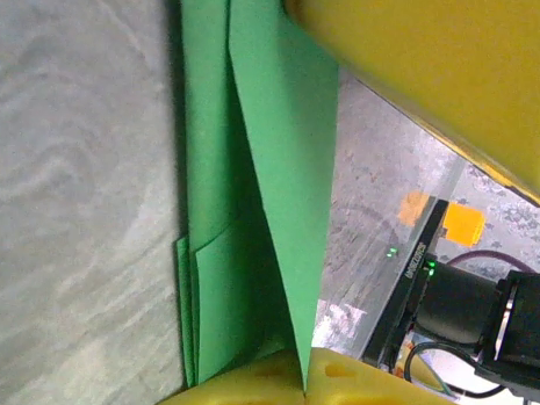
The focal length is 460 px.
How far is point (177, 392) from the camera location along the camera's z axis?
7.5 cm

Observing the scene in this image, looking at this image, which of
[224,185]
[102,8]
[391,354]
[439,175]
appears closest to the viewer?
[102,8]

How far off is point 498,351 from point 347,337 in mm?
182

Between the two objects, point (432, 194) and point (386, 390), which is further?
point (432, 194)

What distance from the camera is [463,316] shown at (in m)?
0.334

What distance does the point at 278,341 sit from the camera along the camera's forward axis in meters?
0.090

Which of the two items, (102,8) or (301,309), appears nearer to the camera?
(102,8)

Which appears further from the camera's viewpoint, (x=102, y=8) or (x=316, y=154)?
(x=316, y=154)

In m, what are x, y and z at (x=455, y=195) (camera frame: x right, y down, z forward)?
(0.271, -0.010, 0.649)

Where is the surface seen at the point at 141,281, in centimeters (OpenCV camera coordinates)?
(-1.6, 1.0, 5.7)

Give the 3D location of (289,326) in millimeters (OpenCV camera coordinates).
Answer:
(4, 24, 87)

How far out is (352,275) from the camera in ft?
0.564

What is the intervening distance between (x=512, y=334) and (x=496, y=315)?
0.83 inches

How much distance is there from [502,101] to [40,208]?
1.88 inches

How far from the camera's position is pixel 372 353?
29.8 cm

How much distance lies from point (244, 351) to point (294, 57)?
0.170 feet

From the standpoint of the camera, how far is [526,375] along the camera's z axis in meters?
0.302

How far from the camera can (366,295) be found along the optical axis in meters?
0.218

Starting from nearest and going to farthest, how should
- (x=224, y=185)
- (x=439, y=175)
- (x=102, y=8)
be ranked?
(x=102, y=8)
(x=224, y=185)
(x=439, y=175)

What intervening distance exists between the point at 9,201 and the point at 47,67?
0.037 feet

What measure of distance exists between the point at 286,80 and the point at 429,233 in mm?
352

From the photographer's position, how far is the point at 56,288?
0.045 m

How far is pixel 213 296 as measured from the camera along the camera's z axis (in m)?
0.068
